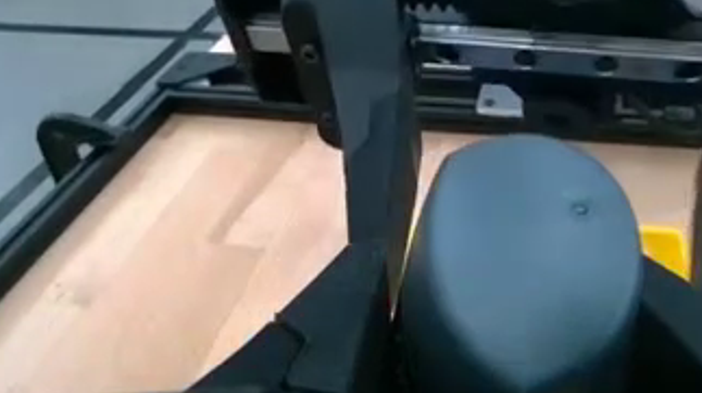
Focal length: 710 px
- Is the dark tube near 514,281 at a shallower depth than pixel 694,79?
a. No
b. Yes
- b.
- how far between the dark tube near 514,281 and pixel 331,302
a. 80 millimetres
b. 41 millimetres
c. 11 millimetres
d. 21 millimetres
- d.
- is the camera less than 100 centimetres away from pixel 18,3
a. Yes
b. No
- b.
